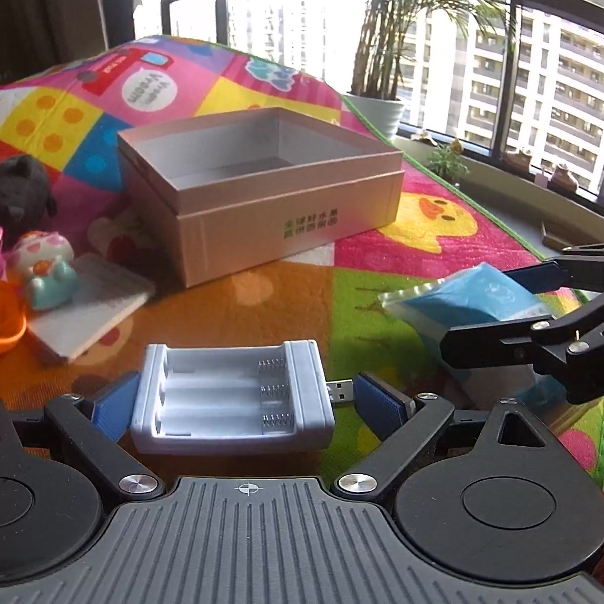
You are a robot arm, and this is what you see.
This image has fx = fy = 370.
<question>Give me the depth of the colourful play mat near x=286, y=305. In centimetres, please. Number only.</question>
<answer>23.2</answer>
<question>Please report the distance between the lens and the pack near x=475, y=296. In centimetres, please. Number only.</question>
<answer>15.6</answer>
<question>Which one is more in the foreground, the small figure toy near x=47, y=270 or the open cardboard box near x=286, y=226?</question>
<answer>small figure toy</answer>
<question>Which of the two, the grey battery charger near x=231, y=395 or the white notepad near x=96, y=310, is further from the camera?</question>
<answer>white notepad</answer>
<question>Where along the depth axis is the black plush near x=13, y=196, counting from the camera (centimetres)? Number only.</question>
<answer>27.3</answer>
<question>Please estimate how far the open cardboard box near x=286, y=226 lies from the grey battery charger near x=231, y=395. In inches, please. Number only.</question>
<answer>5.8</answer>
